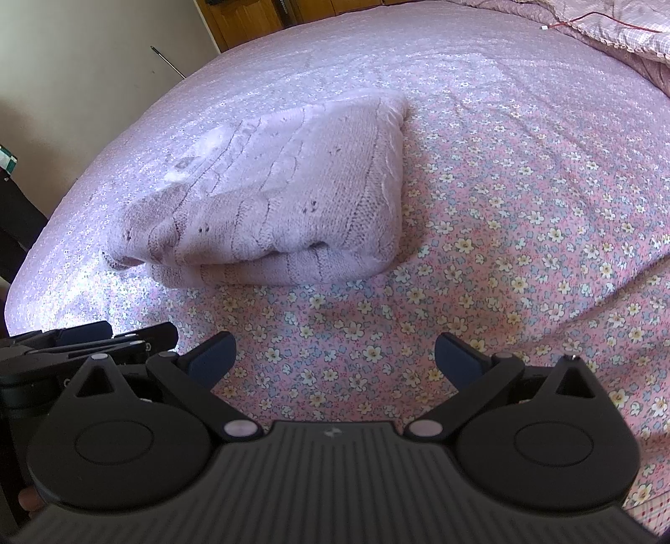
[request] Do you think the spot at column 145, row 251 or the spot at column 346, row 30 is closer to the camera?
[reply] The nearer one is the spot at column 145, row 251.
[request] Does the spot at column 494, row 132 lie beyond 160 mm of the camera?
[reply] yes
[request] Between the spot at column 230, row 452 and the spot at column 232, row 394, which is nearer the lens?
[reply] The spot at column 230, row 452 is closest.
[request] Report the depth value at the spot at column 453, row 271. Answer in mm.
[reply] I'd estimate 218 mm.
